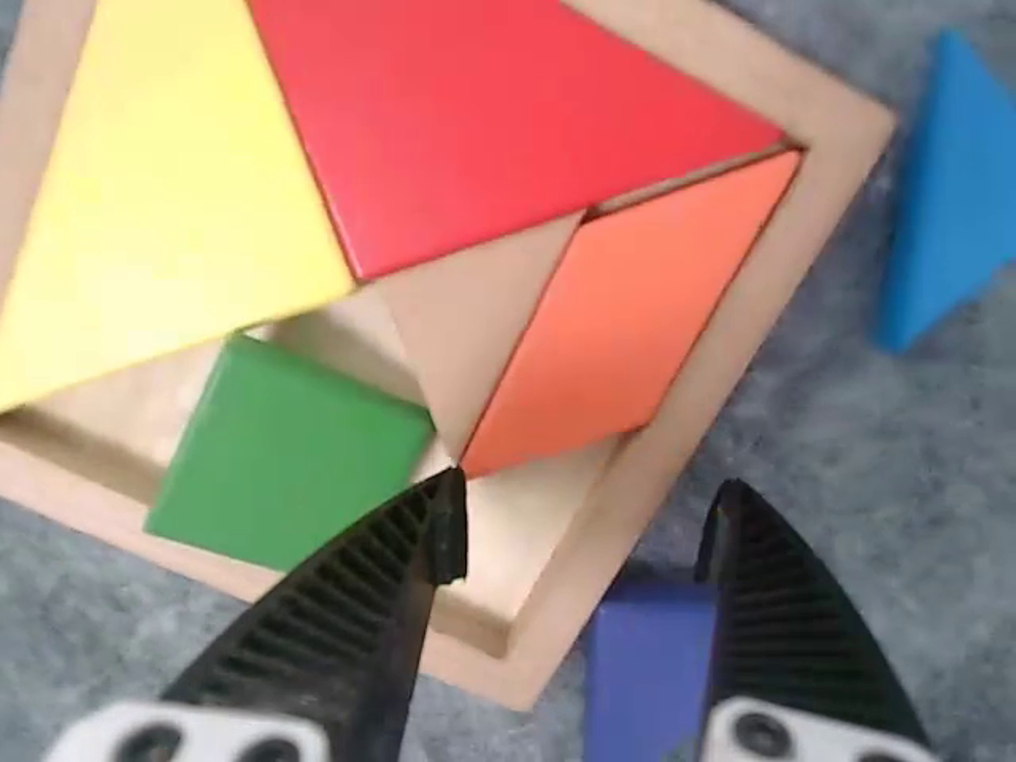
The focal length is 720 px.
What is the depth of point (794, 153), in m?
0.11
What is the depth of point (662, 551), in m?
0.14
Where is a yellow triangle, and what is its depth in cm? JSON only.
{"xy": [151, 223], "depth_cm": 11.3}
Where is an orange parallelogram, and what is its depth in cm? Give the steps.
Location: (635, 302)
Edges: (556, 270), (689, 348)
Size in pixels = √((689 - 556)² + (348 - 270)²) = 154 px
Actual size ≈ 2.6 cm
Distance from the camera = focal length · actual size / size in pixels = 720 · 2.6 / 154 = 12.2 cm
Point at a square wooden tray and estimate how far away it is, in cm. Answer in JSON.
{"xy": [826, 119], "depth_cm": 10.9}
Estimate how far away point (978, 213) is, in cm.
11.3
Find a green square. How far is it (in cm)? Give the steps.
Location: (277, 462)
Edges: (252, 562), (335, 370)
Size in pixels = √((335 - 252)² + (562 - 370)²) = 209 px
Actual size ≈ 3.8 cm
Distance from the camera = focal length · actual size / size in pixels = 720 · 3.8 / 209 = 13.1 cm
